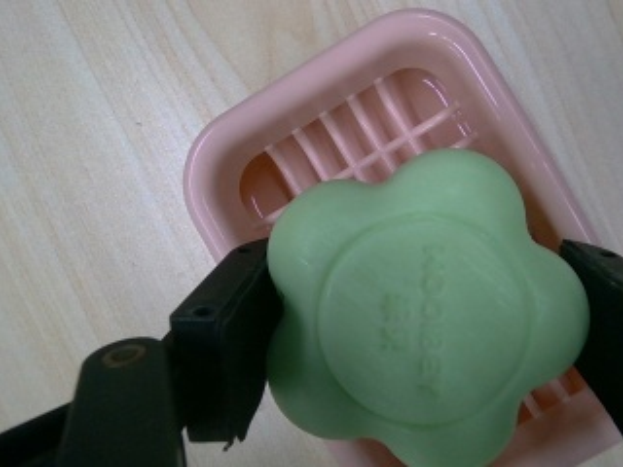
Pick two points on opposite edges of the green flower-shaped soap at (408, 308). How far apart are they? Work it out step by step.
Physical size ~ 5.3 cm
Opposite edges: (287, 308), (586, 308)
Apparent size = 586 - 287 = 299 px
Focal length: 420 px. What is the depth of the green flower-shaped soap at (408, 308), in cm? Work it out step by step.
Depth = focal length * physical size / apparent size = 420 * 5.3 / 299 = 7.4 cm
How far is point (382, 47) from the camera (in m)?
0.103
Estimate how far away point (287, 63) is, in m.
0.136
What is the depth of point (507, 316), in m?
0.069
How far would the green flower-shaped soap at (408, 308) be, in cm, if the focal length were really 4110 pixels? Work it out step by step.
Depth = focal length * physical size / apparent size = 4110 * 5.3 / 299 = 72.9 cm
